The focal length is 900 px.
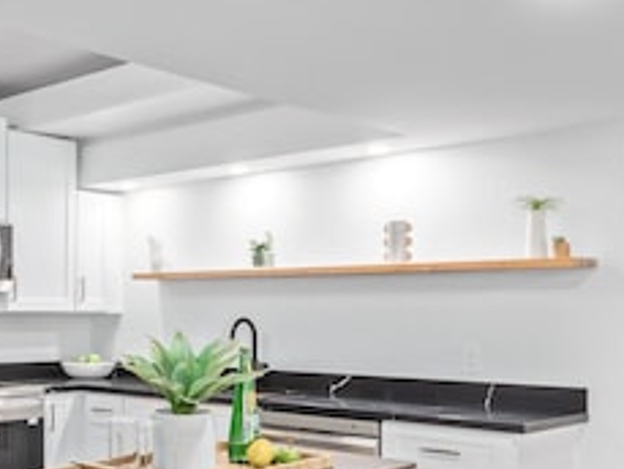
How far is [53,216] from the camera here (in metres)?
5.33

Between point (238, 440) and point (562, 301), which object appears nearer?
point (238, 440)

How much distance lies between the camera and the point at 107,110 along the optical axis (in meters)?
4.74

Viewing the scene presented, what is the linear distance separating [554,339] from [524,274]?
0.32 m

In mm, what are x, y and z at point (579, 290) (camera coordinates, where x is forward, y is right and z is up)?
(4358, 1122, -260)

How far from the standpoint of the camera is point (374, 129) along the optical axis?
14.5ft

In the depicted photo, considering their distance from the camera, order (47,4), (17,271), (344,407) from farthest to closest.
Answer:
(17,271)
(344,407)
(47,4)

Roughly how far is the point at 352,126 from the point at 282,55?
1.44m

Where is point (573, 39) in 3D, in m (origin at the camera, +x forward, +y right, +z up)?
(3.10, 0.76, 0.59)

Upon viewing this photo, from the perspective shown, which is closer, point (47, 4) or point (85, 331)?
point (47, 4)

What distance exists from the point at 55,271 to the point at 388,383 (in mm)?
2063

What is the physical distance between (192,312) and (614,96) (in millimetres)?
2732

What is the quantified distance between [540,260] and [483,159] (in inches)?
26.3

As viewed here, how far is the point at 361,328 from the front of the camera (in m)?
4.97

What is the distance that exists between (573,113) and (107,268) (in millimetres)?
2947

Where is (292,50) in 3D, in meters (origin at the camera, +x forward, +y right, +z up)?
(3.04, -0.08, 0.59)

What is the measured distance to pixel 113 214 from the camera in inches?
229

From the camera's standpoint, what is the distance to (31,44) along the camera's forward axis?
4.21 metres

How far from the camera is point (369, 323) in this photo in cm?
494

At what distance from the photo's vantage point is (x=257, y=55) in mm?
3085

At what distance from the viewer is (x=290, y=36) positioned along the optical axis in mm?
2904

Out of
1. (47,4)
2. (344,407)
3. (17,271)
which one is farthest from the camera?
(17,271)
